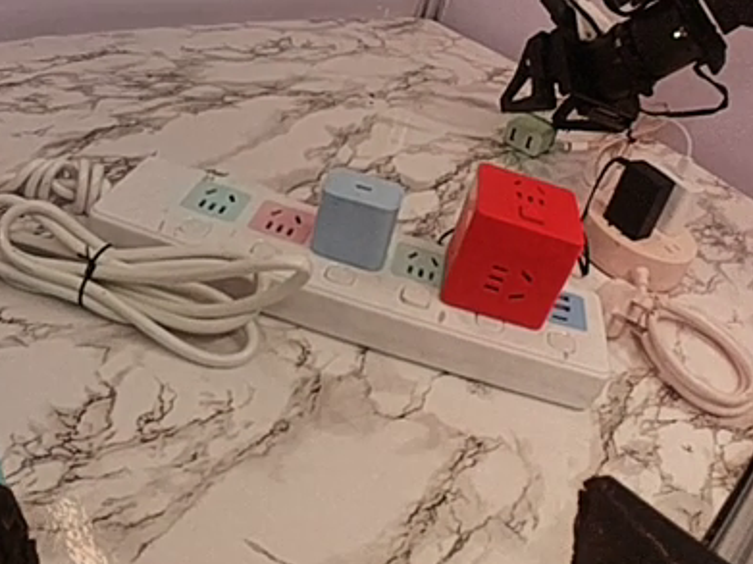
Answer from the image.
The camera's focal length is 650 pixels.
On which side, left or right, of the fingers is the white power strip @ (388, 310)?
I'm going with right.
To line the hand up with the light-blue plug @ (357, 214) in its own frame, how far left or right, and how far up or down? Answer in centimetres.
Shift 3 cm right and 6 cm down.
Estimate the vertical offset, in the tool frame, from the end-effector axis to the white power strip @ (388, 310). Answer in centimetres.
You'd move 10 cm down.
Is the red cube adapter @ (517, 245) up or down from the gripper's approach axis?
Move the gripper down.
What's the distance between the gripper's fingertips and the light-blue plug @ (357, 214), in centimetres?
My estimate: 25 cm.
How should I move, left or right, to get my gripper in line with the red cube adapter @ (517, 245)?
Right.
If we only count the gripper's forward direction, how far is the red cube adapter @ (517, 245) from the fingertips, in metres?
Around 0.20 m forward.
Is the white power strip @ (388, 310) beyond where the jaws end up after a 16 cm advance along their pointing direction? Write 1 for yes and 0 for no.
1
